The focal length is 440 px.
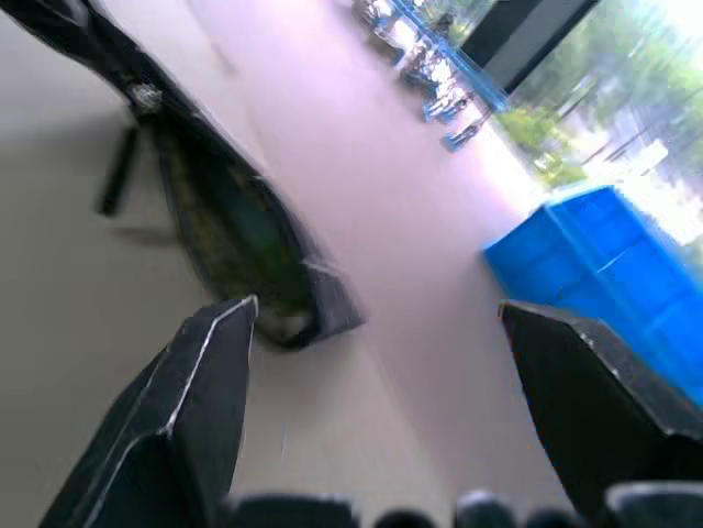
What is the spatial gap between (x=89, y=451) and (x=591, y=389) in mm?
76

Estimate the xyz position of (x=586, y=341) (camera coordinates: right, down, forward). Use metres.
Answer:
(0.040, 0.013, 0.072)

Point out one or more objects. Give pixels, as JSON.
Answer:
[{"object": "highlighter", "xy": [259, 259]}]

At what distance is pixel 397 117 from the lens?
500 mm

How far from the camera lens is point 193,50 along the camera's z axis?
1.063 ft

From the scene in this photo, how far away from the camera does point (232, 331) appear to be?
0.086 metres

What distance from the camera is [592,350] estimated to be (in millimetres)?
70

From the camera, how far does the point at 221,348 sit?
78 mm

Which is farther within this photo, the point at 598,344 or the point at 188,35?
the point at 188,35

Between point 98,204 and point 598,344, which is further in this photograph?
point 98,204

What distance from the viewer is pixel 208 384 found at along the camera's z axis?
7.0 cm

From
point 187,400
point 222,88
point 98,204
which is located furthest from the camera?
point 222,88

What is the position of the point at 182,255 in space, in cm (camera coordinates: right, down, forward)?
(-8.5, -0.4, 22.6)

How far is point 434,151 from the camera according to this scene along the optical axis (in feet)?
1.690

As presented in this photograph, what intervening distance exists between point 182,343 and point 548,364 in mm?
67

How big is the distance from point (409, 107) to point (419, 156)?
0.083 metres

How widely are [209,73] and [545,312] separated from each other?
31.5 centimetres

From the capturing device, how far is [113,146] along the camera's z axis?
230mm
